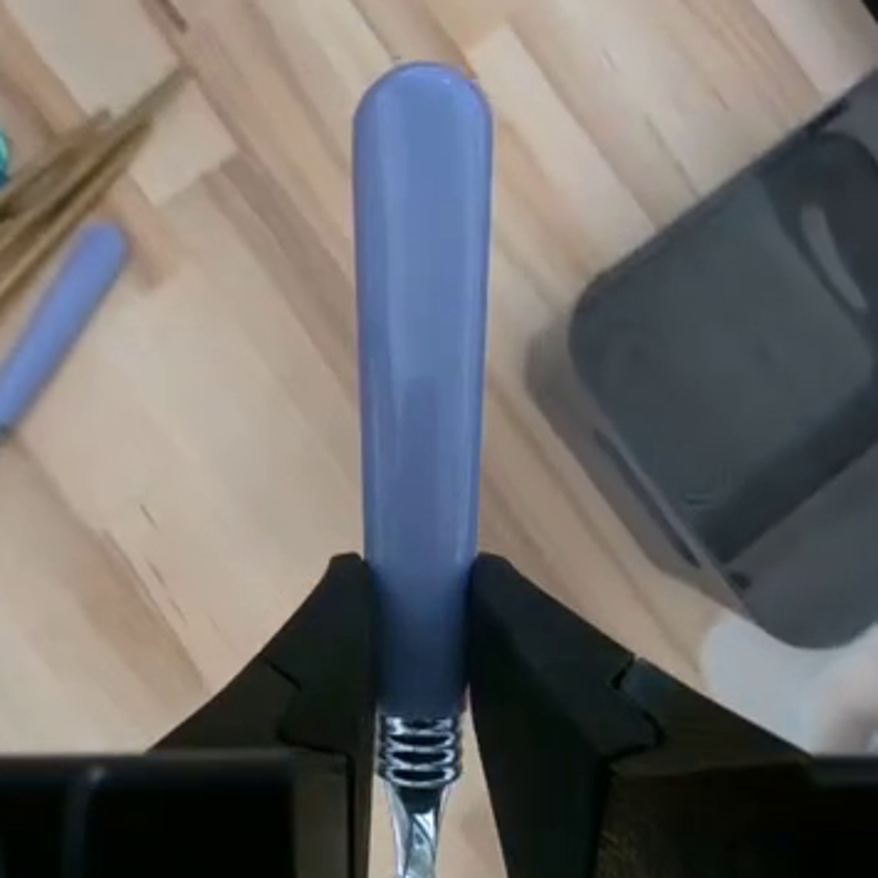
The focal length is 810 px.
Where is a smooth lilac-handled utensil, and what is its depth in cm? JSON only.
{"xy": [424, 122], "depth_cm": 9.4}
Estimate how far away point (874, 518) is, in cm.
29.1
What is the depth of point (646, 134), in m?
0.327
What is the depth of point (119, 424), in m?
0.311
